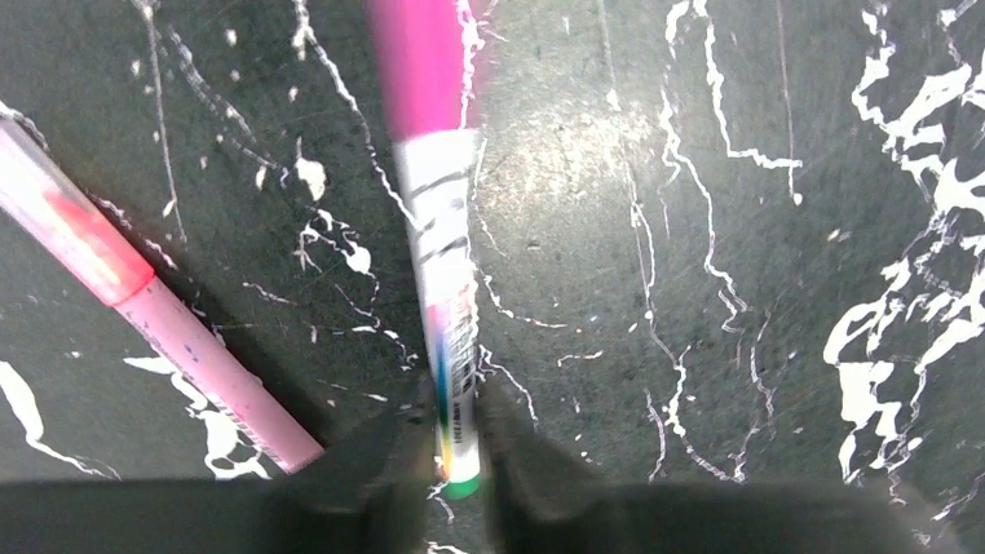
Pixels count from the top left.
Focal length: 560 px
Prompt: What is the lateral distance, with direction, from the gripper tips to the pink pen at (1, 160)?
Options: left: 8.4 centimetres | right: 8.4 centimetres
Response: left: 8.4 centimetres

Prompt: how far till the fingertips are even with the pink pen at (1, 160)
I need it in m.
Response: 0.007 metres

